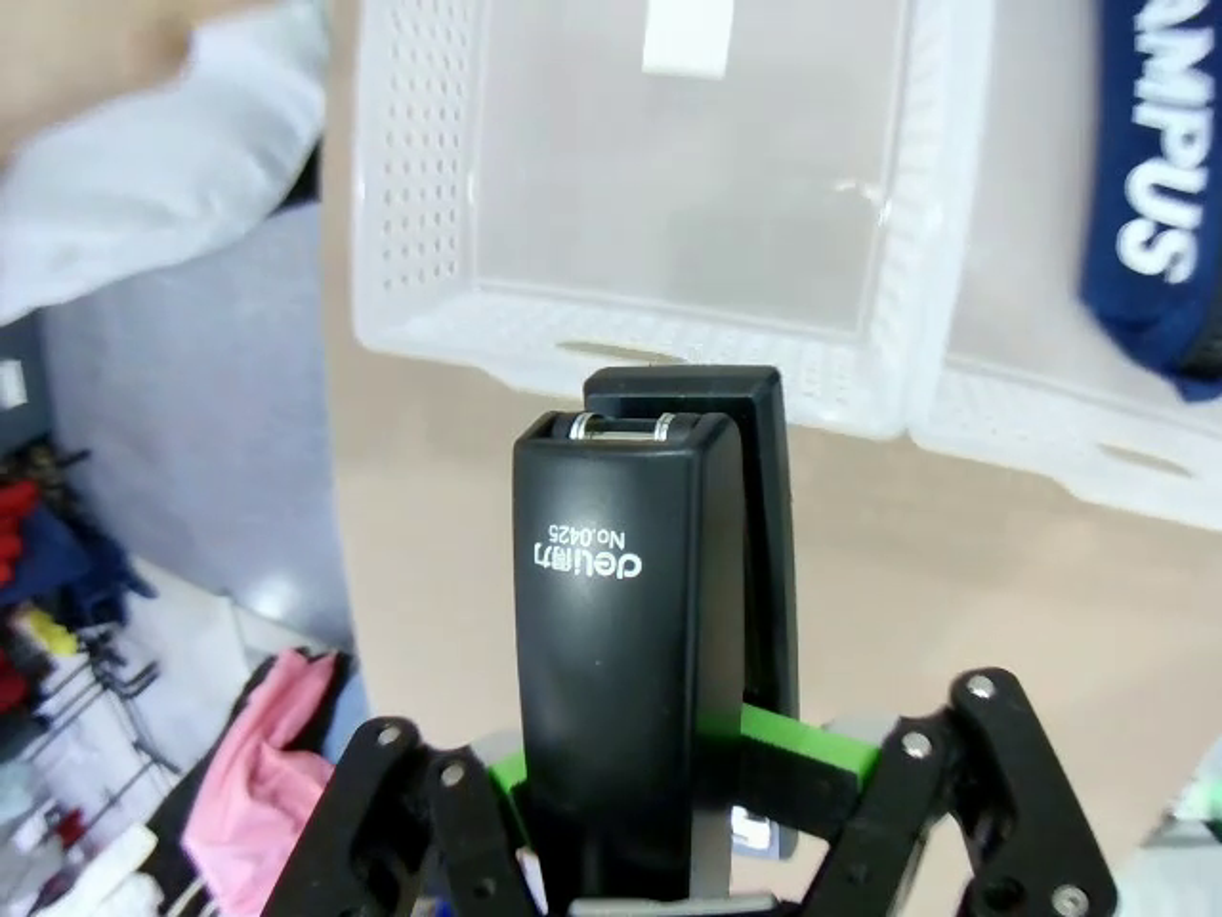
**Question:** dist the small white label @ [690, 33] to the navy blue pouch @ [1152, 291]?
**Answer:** Approximately 0.216 meters.

